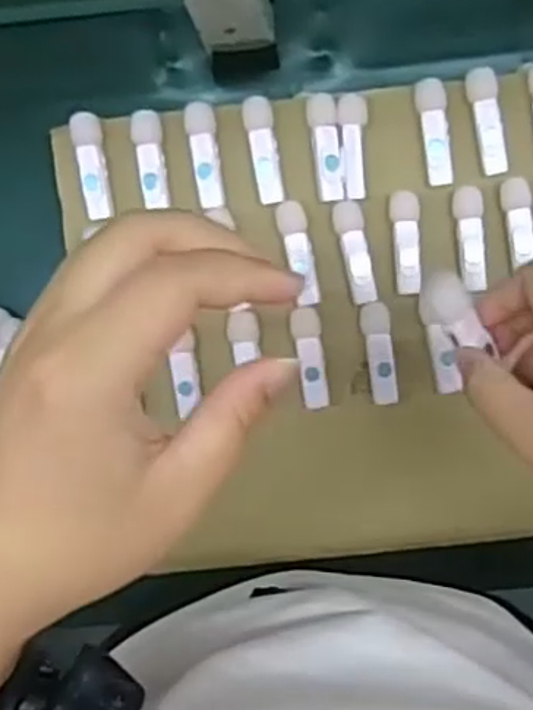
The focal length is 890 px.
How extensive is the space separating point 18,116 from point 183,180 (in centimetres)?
12.8

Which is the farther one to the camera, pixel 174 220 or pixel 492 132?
pixel 492 132

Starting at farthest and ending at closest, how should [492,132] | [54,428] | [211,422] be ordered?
[492,132], [211,422], [54,428]

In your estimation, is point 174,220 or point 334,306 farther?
point 334,306

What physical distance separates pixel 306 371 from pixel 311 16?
22.7cm

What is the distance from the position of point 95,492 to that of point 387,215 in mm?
364

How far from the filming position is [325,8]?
58.7 cm

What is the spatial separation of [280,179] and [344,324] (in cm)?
9.9

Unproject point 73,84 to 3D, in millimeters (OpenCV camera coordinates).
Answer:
(-125, -177, 615)

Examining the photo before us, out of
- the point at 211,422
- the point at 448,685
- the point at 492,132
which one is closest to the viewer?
the point at 211,422

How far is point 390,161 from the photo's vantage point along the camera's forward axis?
56.8 cm

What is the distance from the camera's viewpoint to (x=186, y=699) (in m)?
0.307

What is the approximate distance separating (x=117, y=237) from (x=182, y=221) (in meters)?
0.020

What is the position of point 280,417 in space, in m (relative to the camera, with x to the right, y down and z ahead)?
(0.010, 0.042, 0.587)

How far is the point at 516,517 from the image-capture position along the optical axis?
0.570 meters

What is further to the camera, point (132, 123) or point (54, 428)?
point (132, 123)

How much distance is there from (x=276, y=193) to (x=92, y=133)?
12.0cm

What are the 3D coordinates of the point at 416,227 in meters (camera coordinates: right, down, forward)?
(0.094, -0.078, 0.557)

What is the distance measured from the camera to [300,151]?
57.0 centimetres

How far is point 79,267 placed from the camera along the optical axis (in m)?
0.263

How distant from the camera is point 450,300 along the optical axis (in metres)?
0.384

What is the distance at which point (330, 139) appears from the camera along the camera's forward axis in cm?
56.3

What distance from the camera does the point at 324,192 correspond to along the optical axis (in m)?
0.568
